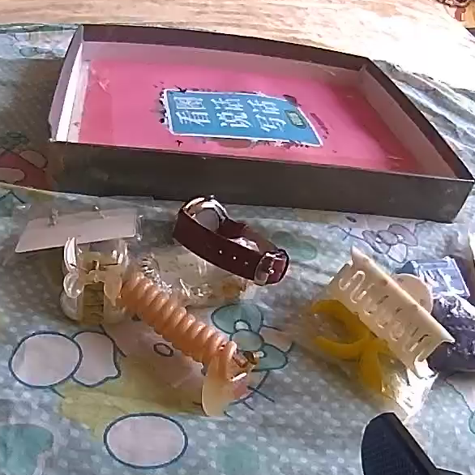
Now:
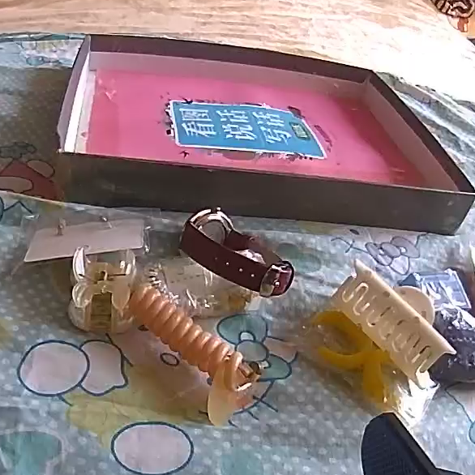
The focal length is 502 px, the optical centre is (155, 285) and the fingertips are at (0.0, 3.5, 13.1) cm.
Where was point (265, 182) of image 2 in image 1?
[260, 170]
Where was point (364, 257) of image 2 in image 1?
[361, 245]
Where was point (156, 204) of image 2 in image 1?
[149, 193]
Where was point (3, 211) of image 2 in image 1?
out of view
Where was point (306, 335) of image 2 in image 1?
[302, 324]
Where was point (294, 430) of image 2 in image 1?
[290, 421]
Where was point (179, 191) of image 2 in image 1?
[173, 179]
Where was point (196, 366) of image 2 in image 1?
[190, 357]
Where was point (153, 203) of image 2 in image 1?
[146, 191]
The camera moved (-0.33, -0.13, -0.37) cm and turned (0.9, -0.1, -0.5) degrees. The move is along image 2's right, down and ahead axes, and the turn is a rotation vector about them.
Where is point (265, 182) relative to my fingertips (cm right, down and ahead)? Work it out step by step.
Match in image 1: (260, 170)
Lens distortion: small
Without the rotation = (260, 170) rotated by (-0.9, 0.1, 0.5) degrees = (262, 179)
Disparity in x = 262 - 265 = -3 px, too small to triangulate
Depth by eye ≈ 29.7 cm
Right of the camera ≈ 6.7 cm
Down from the camera ≈ -6.2 cm
Offset = (right, down, depth) - fingertips = (6.7, -6.2, 29.7) - (0.0, 3.5, 13.1) = (6.7, -9.7, 16.6) cm
If I closed now, would that point be between the fingertips? no
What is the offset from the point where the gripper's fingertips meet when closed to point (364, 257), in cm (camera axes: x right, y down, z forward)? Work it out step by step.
Match in image 1: (361, 245)
Lens distortion: too large to triangulate
Depth by eye ≈ 30.0 cm
Right of the camera ≈ 13.3 cm
Down from the camera ≈ -1.8 cm
Offset = (right, down, depth) - fingertips = (13.3, -1.8, 30.0) - (0.0, 3.5, 13.1) = (13.3, -5.3, 16.9) cm
If I closed now, would that point be between the fingertips? no
